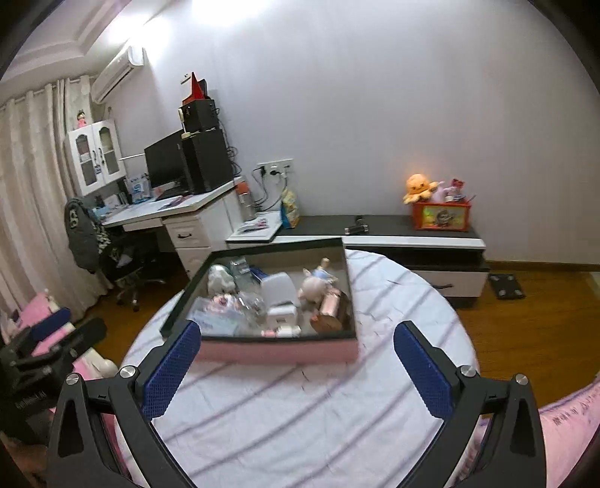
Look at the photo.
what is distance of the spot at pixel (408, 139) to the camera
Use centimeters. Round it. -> Roughly 108 cm.
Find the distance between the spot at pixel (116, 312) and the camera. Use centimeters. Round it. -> Roughly 160 cm.
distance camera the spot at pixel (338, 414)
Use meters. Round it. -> Roughly 0.21 m.
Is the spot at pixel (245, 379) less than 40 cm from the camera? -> Yes.
